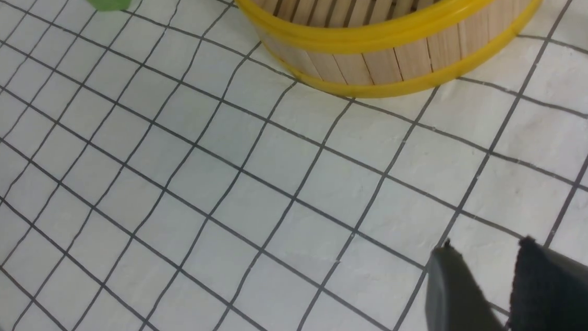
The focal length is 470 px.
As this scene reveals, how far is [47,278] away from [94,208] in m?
0.062

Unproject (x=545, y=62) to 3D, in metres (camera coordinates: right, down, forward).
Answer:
(0.150, -0.061, 0.283)

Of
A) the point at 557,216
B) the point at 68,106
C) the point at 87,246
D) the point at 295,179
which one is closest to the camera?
the point at 557,216

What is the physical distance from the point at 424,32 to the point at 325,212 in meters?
0.121

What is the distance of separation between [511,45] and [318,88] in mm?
125

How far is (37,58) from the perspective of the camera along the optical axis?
1.533 ft

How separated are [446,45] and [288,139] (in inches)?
4.66

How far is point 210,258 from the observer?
317mm

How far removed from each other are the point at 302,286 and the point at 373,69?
0.455ft

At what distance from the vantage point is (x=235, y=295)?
301 mm

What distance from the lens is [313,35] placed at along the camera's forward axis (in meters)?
0.274

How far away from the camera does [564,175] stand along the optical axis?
10.15 inches

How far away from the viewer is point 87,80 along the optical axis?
0.427m

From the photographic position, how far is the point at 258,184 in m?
0.325

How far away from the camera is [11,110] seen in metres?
0.452

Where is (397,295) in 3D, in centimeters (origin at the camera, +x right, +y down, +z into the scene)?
(5.8, 7.3, 26.7)

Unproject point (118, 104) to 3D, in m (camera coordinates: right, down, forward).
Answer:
(-0.148, -0.051, 0.402)

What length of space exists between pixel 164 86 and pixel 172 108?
0.98 inches

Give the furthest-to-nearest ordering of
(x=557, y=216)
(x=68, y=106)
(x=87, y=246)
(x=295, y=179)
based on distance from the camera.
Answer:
(x=68, y=106) > (x=87, y=246) > (x=295, y=179) > (x=557, y=216)

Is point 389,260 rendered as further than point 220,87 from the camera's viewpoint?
No

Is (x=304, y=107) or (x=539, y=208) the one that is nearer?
(x=539, y=208)

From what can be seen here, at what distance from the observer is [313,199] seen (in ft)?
1.003

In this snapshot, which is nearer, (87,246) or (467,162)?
(467,162)
